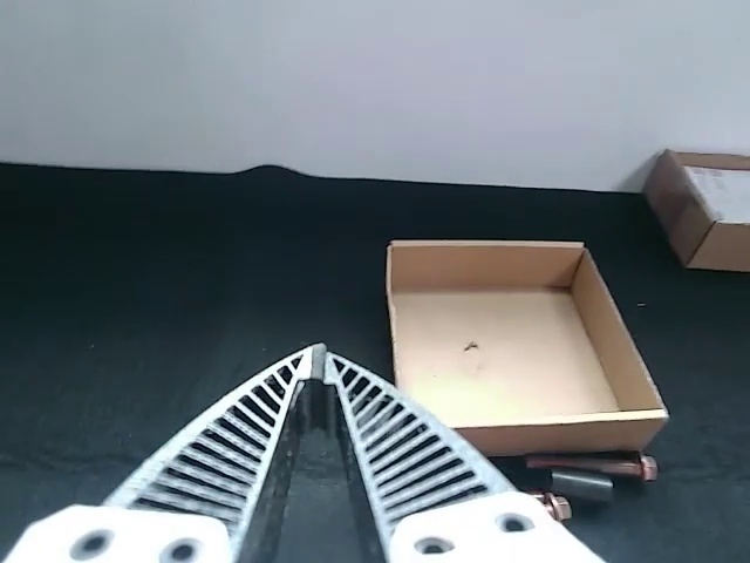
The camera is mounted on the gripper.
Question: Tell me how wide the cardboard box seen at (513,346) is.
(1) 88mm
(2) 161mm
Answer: (2) 161mm

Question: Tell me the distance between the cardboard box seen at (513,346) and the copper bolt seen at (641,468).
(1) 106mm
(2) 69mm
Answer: (1) 106mm

